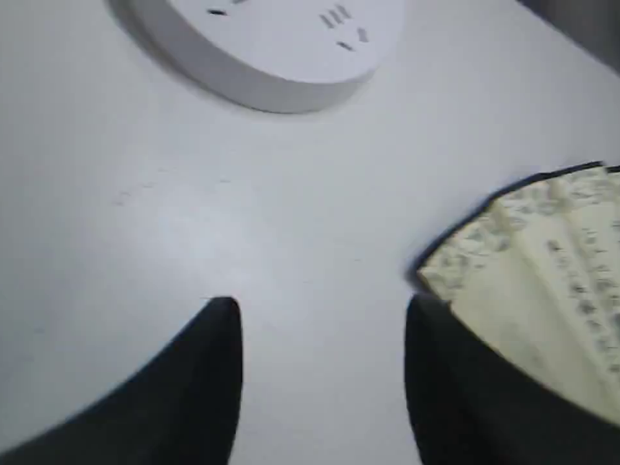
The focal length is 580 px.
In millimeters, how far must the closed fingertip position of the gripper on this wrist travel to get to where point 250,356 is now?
131

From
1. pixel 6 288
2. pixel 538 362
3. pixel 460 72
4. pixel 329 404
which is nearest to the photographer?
pixel 6 288

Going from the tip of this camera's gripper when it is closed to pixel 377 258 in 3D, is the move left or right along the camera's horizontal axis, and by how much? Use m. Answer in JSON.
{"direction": "right", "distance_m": 0.030}

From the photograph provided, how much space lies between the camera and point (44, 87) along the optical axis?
0.780 feet

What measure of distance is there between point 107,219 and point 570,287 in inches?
9.79

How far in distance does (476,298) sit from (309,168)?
107 mm

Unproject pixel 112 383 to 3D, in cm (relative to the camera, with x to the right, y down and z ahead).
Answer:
(-7.4, 5.6, 22.3)

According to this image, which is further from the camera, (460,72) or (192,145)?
(460,72)

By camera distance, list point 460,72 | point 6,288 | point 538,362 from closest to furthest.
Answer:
point 6,288 → point 538,362 → point 460,72

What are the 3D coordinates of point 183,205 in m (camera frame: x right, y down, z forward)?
(-0.055, -0.012, 0.251)

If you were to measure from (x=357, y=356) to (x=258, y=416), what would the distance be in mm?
53

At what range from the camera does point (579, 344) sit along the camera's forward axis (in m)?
0.320

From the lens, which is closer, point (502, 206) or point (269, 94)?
point (269, 94)

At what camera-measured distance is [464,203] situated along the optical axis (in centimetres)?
32.0

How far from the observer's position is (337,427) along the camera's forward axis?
0.840 feet

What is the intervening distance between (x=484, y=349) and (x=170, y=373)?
4.9cm

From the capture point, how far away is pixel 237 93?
26.5cm

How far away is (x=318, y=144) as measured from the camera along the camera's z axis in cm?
28.9

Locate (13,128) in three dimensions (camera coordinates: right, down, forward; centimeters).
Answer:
(-11.6, -4.1, 22.9)

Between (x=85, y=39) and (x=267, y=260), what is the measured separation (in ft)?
0.408

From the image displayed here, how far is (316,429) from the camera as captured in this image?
0.826ft

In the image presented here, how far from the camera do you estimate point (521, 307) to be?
0.309 m

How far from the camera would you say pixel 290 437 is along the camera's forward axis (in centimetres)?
24.6

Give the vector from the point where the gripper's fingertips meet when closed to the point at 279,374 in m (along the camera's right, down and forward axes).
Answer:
(-0.016, 0.038, 0.128)

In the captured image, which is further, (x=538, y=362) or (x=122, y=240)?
(x=538, y=362)

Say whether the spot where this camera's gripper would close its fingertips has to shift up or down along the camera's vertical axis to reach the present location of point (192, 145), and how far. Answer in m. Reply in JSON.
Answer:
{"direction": "up", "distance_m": 0.061}

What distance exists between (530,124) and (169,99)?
0.226 m
